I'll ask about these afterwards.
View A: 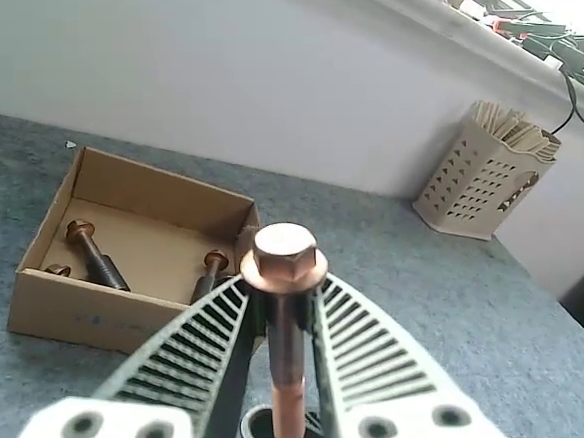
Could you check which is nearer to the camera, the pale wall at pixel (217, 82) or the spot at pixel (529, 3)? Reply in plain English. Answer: Checking the pale wall at pixel (217, 82) against the spot at pixel (529, 3), the one with less depth is the pale wall at pixel (217, 82).
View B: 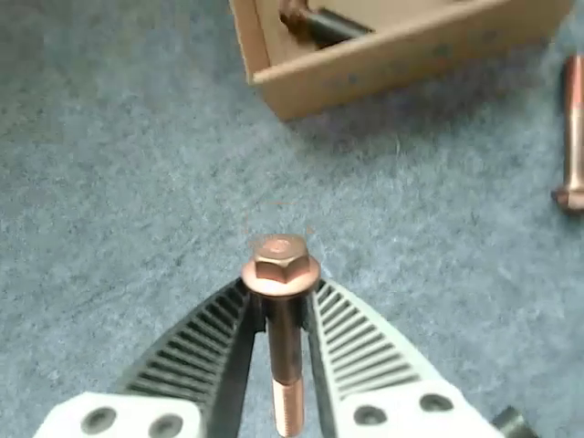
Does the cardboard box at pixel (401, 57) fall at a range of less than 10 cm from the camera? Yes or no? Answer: no
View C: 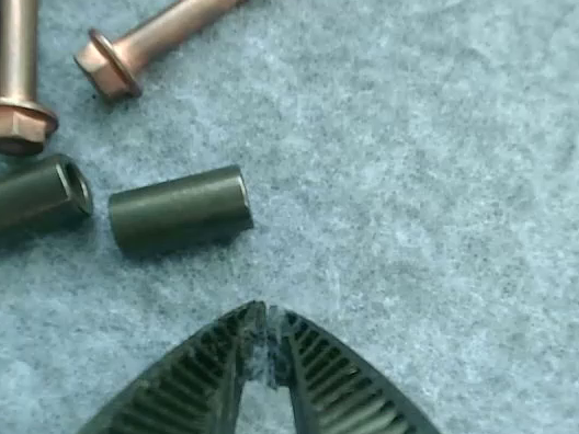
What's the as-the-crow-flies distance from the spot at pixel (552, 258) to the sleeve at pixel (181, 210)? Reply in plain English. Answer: The Euclidean distance from the spot at pixel (552, 258) to the sleeve at pixel (181, 210) measures 10.7 cm.
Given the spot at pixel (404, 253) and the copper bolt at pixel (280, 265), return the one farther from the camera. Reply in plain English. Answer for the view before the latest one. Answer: Between the spot at pixel (404, 253) and the copper bolt at pixel (280, 265), the one lying at greater depth is the spot at pixel (404, 253).
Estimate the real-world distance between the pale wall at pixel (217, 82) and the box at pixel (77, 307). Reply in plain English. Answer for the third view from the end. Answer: A string stretched from the pale wall at pixel (217, 82) to the box at pixel (77, 307) would measure 30.1 cm.
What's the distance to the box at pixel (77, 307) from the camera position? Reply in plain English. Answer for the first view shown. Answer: Looking through the camera, the box at pixel (77, 307) is about 26.4 cm away.
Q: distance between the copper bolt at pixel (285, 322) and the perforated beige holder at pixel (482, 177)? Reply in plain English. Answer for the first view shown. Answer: Taking depth into account, the copper bolt at pixel (285, 322) and the perforated beige holder at pixel (482, 177) are 58.5 cm apart.
